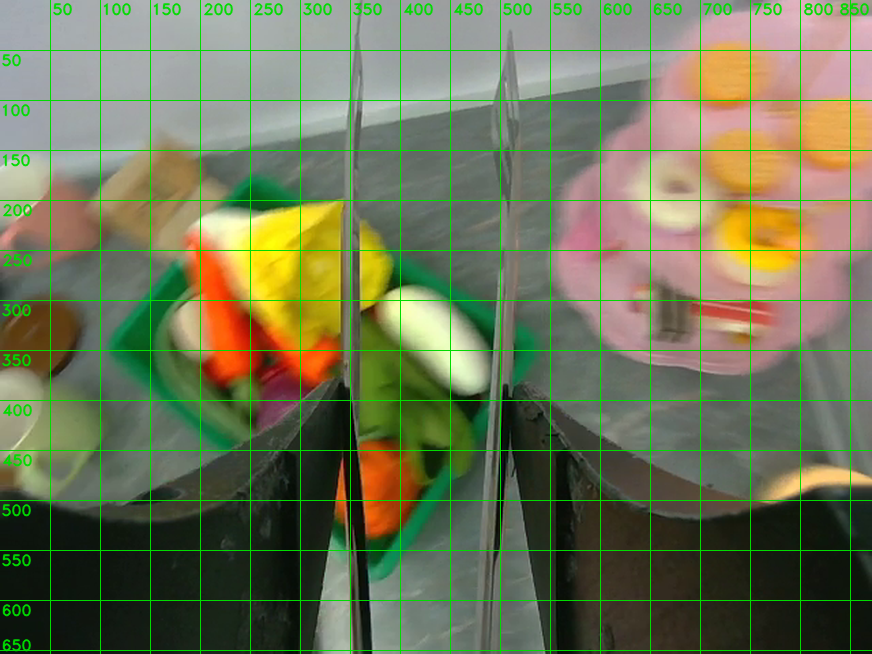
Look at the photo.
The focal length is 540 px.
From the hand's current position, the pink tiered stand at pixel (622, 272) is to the right.
